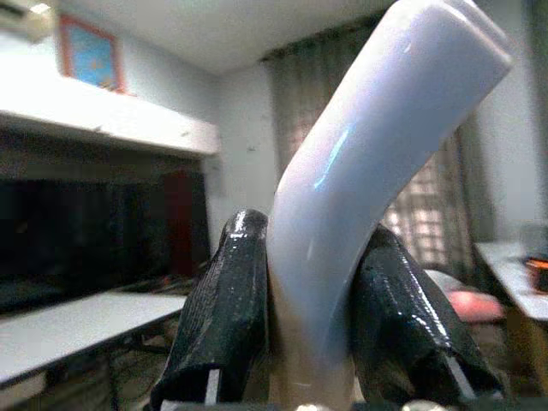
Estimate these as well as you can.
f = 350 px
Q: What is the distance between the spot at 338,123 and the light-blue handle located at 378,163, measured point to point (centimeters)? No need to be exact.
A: 1 cm
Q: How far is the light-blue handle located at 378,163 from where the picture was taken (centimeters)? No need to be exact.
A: 6 cm
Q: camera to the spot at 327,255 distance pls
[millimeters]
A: 65 mm
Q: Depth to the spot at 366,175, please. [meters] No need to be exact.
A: 0.06 m
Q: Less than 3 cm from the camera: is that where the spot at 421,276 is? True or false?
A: false
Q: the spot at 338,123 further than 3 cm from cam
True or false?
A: true
